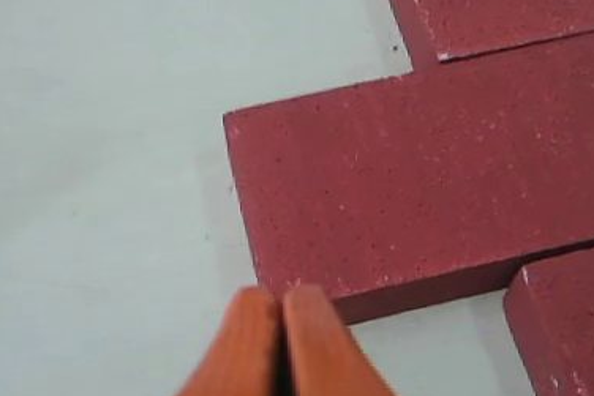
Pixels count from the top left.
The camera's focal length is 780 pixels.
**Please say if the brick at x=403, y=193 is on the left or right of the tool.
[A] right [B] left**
[A] right

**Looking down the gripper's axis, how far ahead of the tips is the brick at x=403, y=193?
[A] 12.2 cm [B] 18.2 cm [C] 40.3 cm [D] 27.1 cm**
[D] 27.1 cm

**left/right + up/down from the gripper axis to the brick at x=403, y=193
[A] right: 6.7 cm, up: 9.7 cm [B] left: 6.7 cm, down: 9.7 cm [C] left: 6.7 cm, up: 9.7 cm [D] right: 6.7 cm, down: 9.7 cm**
[D] right: 6.7 cm, down: 9.7 cm

